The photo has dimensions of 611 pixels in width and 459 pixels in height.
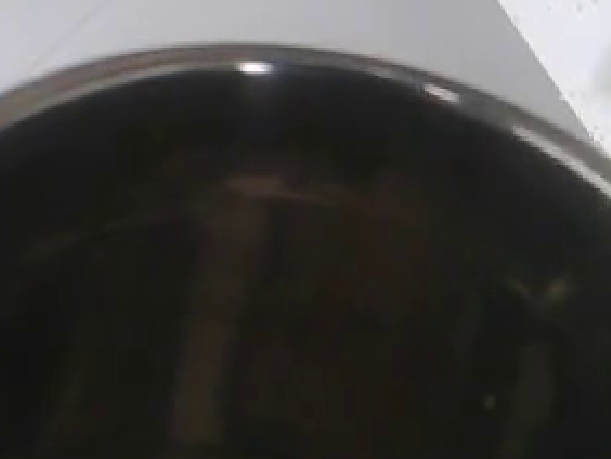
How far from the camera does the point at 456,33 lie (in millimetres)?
790

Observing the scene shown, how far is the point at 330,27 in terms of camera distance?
75.5cm

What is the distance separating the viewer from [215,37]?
72.7 centimetres

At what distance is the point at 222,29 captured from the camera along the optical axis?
2.385ft

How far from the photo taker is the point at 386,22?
76.9 cm

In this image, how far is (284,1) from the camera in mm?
738

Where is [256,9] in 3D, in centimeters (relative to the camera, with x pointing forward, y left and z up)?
(73.2, 3.4, 15.2)

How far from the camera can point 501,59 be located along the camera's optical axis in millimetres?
809

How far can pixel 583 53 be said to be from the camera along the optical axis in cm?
34.8

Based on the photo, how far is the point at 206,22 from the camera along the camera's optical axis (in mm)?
722
